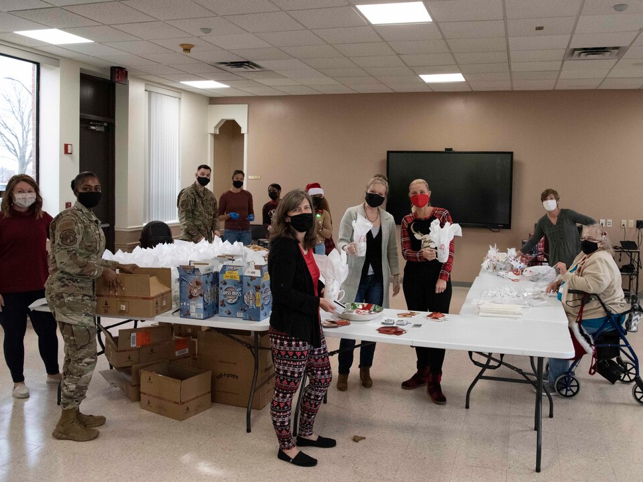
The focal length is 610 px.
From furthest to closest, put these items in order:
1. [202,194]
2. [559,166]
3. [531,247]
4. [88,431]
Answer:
1. [559,166]
2. [202,194]
3. [531,247]
4. [88,431]

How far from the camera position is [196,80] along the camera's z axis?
8.37 meters

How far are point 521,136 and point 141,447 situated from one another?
277 inches

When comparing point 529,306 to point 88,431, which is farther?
point 529,306

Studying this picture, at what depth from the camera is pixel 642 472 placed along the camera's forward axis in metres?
3.23

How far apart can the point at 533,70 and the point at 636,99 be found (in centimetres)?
214

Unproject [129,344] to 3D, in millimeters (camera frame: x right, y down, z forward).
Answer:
(-1292, 697, 4123)

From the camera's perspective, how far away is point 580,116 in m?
8.46

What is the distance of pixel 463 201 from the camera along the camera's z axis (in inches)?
353

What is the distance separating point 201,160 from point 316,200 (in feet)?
14.8

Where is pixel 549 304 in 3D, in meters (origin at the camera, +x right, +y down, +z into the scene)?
(1.56, 0.44, 4.24)

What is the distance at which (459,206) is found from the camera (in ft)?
29.5

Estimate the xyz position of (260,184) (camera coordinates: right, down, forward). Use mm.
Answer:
(-991, -925, 10000)

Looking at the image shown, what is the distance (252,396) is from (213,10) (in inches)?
121

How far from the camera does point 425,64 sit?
273 inches

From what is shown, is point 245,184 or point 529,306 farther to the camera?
point 245,184

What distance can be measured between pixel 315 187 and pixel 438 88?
11.1 ft

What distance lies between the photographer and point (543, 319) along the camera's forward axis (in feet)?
12.3

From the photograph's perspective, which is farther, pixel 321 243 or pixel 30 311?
pixel 321 243

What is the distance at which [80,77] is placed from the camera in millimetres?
7415

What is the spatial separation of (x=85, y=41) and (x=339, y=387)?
429 cm

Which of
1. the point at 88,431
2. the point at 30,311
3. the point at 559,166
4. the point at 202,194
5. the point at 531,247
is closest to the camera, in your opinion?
the point at 88,431

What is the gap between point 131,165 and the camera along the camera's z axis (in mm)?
8137
